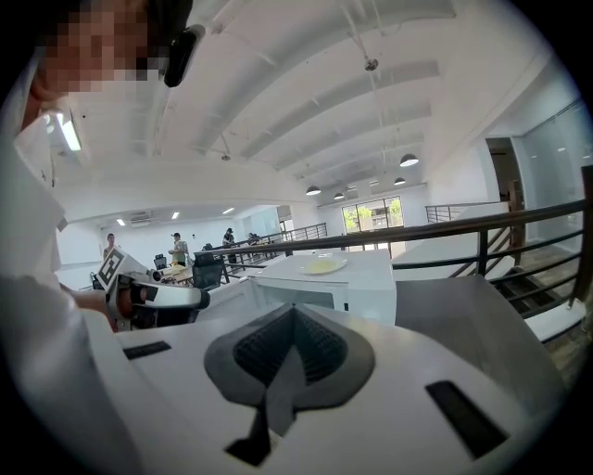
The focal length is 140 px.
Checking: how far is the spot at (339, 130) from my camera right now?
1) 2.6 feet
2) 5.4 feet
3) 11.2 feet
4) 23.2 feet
3
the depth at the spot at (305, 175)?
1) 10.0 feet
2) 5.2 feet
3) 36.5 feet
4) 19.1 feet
4
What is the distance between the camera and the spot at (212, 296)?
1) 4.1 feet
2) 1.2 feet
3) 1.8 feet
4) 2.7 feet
2
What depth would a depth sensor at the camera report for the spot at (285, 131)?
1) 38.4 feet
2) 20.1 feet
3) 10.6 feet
3
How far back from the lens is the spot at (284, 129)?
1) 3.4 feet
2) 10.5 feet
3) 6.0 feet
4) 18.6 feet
2
